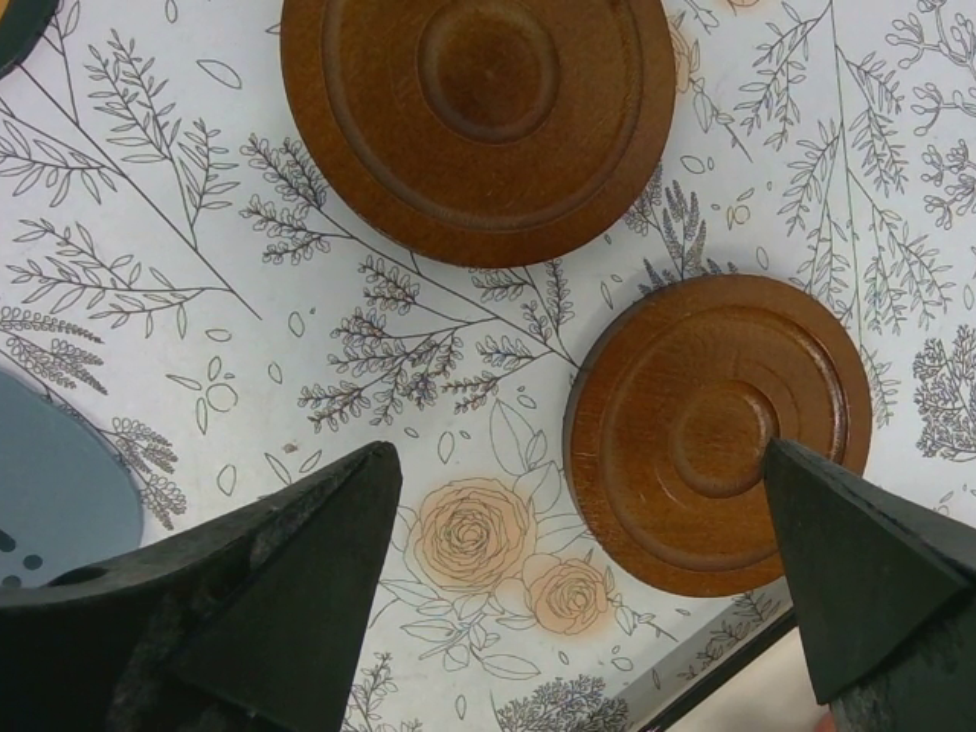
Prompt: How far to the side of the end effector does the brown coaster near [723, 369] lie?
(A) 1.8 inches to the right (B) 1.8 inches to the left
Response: A

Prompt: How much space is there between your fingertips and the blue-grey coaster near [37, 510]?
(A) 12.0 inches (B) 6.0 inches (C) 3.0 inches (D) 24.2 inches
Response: B

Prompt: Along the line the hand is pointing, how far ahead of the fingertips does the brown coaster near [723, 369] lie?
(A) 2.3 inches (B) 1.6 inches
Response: A

